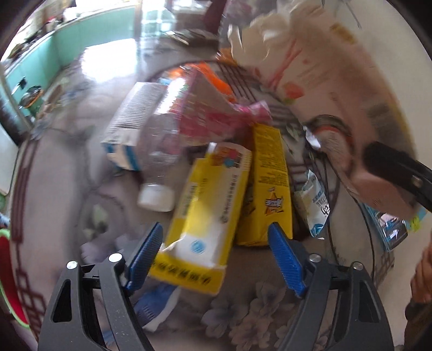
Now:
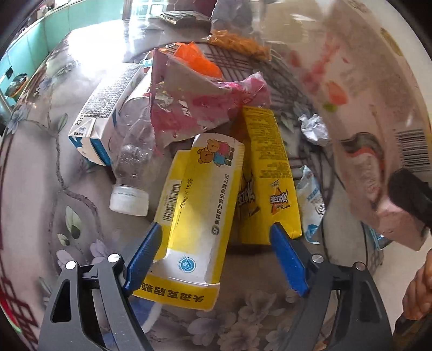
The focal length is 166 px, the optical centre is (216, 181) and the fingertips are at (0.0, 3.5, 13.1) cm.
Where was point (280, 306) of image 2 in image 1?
[290, 300]
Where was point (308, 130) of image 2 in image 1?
[311, 138]
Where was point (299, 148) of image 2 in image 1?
[304, 155]
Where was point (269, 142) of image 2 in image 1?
[270, 154]
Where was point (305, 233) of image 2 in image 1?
[311, 231]
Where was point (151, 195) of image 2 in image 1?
[175, 194]
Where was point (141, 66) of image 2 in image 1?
[160, 85]
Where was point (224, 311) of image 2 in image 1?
[237, 302]
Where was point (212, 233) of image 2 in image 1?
[221, 222]
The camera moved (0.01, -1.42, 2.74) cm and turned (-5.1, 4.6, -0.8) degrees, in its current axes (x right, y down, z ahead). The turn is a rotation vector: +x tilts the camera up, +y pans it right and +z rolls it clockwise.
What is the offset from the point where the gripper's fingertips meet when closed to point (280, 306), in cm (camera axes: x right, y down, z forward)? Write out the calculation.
Same point in image 1: (290, 300)
Lens distortion: too large to triangulate
Depth ~ 15.5 cm
Right of the camera ~ 8.1 cm
Down from the camera ~ 15.8 cm
Offset = (right, down, depth) - fingertips = (8.1, 15.8, 15.5) - (0.0, 3.5, 13.1) = (8.1, 12.3, 2.4) cm
Is that point where the fingertips would close? no
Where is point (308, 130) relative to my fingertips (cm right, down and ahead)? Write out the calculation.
Same point in image 1: (311, 138)
Lens distortion: too large to triangulate
Depth ~ 24.7 cm
Right of the camera ~ 16.1 cm
Down from the camera ~ -9.0 cm
Offset = (right, down, depth) - fingertips = (16.1, -9.0, 24.7) - (0.0, 3.5, 13.1) = (16.1, -12.5, 11.6) cm
Is that point where the fingertips would close? no
